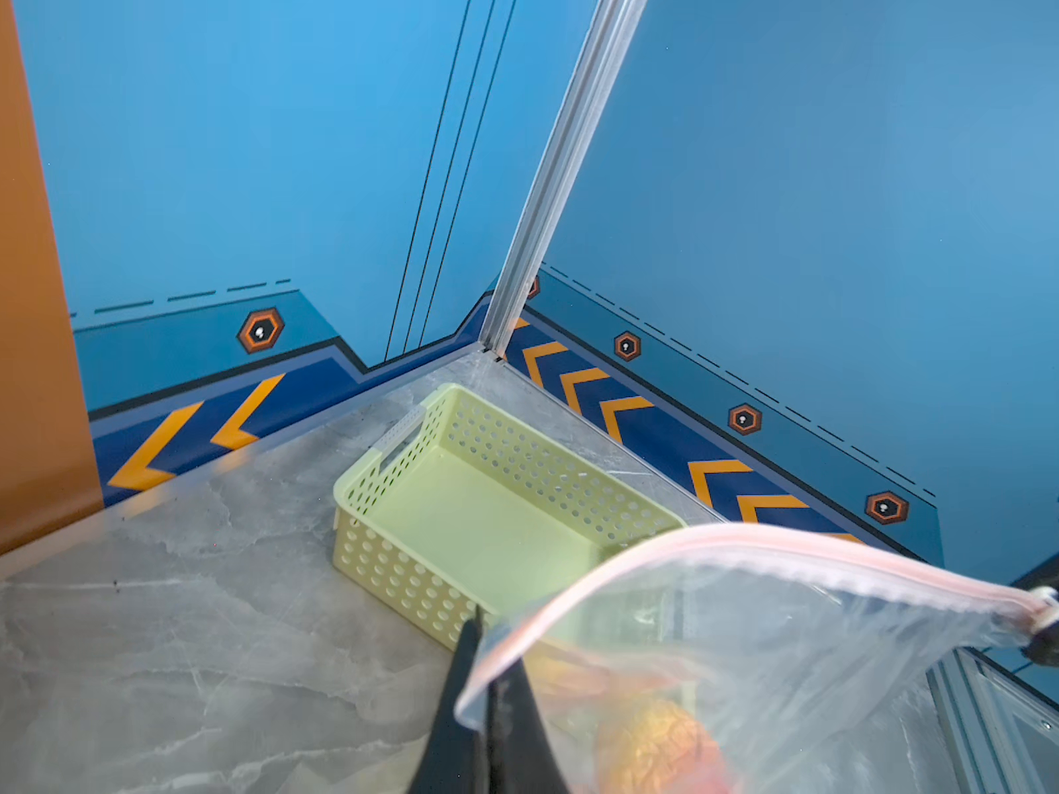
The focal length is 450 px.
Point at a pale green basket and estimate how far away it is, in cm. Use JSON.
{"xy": [484, 517], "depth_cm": 47.8}
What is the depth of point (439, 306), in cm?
65.7
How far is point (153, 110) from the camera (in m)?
0.264
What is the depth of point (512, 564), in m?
0.445
